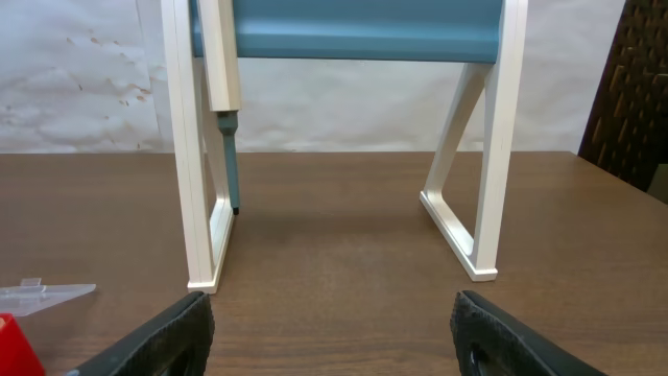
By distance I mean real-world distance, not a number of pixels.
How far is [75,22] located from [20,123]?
0.200 meters

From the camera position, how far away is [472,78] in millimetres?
332

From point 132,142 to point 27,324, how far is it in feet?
1.213

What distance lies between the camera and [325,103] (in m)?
0.597

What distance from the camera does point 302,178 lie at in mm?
530

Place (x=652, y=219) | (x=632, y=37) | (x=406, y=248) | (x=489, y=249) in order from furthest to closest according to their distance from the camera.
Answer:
1. (x=632, y=37)
2. (x=652, y=219)
3. (x=406, y=248)
4. (x=489, y=249)

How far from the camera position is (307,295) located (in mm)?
326

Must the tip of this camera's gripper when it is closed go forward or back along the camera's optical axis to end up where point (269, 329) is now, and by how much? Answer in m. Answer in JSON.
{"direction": "forward", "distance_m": 0.193}

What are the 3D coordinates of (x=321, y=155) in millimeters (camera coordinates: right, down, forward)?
(-20, -62, 611)

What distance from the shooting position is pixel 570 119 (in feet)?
2.150

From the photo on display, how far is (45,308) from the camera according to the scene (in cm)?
29.6

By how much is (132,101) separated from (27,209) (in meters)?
0.220

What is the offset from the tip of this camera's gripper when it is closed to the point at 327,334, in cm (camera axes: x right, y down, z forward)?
(-0.4, 8.8, 19.1)

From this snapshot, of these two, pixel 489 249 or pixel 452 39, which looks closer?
pixel 452 39

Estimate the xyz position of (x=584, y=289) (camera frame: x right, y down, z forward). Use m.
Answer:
(0.254, 0.101, 0.341)

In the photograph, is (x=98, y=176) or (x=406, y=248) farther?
(x=98, y=176)

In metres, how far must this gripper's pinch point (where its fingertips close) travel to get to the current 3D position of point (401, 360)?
0.206

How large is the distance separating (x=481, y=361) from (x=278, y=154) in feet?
1.813

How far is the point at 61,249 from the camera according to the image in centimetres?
37.2

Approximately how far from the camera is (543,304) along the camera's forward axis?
1.061ft

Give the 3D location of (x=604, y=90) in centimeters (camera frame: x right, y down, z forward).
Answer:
(51.2, -18.6, 63.5)

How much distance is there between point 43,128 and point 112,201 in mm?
246

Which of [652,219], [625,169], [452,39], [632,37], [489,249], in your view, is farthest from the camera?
[625,169]

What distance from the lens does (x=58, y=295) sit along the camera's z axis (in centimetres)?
31.1

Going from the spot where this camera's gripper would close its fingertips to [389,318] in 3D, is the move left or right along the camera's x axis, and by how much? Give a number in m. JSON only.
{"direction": "right", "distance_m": 0.051}

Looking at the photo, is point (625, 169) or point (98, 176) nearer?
point (98, 176)

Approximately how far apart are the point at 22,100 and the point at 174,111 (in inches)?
17.83
